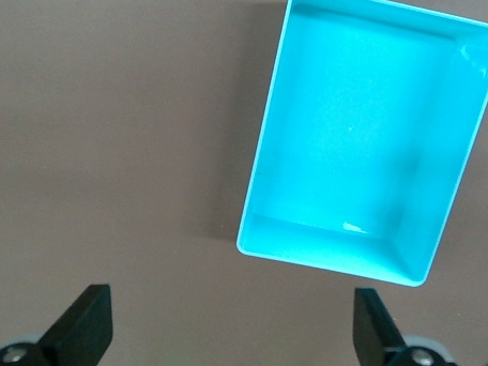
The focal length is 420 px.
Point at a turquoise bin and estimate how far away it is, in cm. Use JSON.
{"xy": [379, 95], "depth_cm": 55.4}
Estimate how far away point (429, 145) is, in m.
0.55
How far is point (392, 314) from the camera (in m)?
0.64
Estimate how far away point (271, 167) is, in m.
0.58
